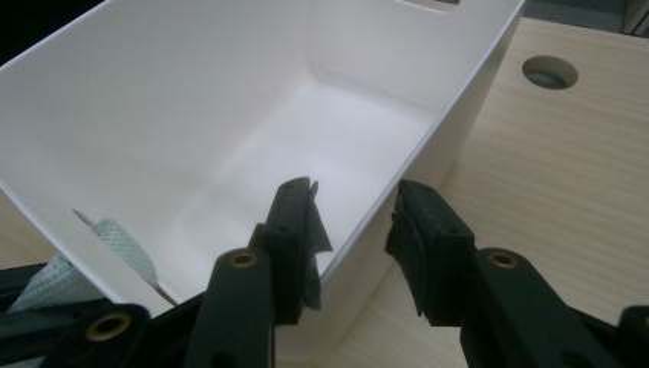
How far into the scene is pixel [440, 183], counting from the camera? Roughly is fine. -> The camera is 0.25 m from pixel [440, 183].
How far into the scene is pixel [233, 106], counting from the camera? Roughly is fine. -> The camera is 0.28 m from pixel [233, 106].
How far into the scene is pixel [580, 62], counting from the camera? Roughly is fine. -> The camera is 0.32 m from pixel [580, 62].
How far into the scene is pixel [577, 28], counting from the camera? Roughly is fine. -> The camera is 0.34 m from pixel [577, 28].
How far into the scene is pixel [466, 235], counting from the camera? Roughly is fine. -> The camera is 0.07 m from pixel [466, 235].
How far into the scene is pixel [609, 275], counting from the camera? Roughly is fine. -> The camera is 0.22 m from pixel [609, 275].
